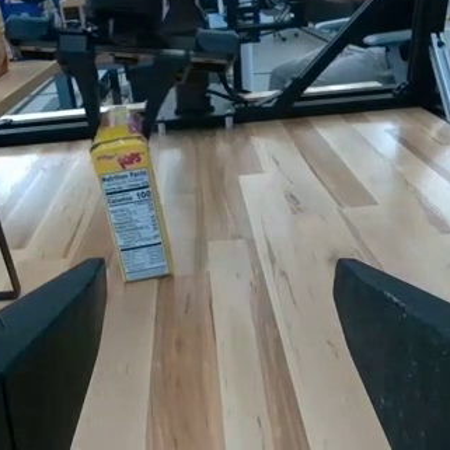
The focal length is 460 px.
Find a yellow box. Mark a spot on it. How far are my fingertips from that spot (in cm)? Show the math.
Where the fingertips would meet: pixel (227, 281), depth ≈ 11.0 cm
Yellow box: pixel (121, 160), depth ≈ 33.3 cm
Ahead = object depth − fingertip depth = 33.3 − 11.0 = 22.3 cm
Right of the fingertips ≈ -5.7 cm
Down from the fingertips ≈ -5.0 cm
Straight-line distance = √(ahead² + right² + down²) = √(22.3² + (-5.7)² + (-5.0)²) = 23.6 cm
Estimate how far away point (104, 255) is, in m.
0.427
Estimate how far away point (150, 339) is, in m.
0.322
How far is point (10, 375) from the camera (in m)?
0.061
